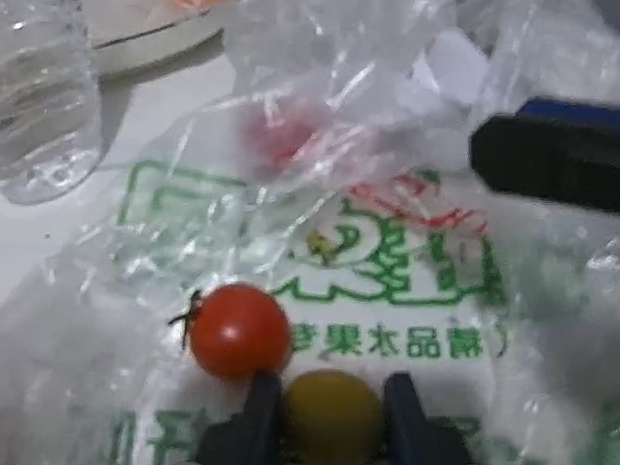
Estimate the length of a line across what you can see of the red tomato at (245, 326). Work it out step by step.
Physical size: about 2.7 cm
Edge pixels: (196, 362), (278, 303)
Apparent size = sqrt((278 - 196)^2 + (362 - 303)^2) = 101 px
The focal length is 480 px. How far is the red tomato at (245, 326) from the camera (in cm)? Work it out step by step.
Depth = focal length * physical size / apparent size = 480 * 2.7 / 101 = 12.8 cm
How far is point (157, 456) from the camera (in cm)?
11.8
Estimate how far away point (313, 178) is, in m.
0.147
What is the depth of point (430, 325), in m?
0.149
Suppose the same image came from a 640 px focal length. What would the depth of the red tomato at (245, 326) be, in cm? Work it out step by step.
Depth = focal length * physical size / apparent size = 640 * 2.7 / 101 = 17.1 cm
